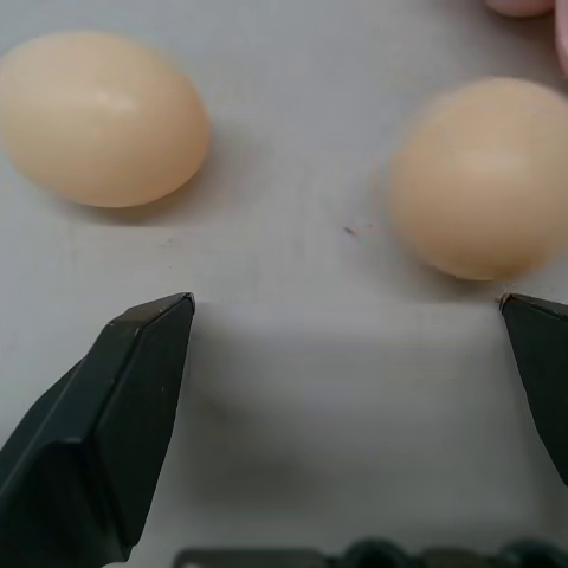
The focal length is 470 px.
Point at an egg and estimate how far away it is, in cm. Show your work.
Pixel: (97, 118)
Endpoints: (99, 32), (99, 205)
Size in pixels = 205 − 32 = 173 px
Actual size ≈ 3.5 cm
Distance from the camera = focal length × actual size ÷ size in pixels = 470 × 3.5 ÷ 173 = 9.5 cm
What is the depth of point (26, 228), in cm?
11.1
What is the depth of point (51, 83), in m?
0.09
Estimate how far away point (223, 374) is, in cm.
9.6
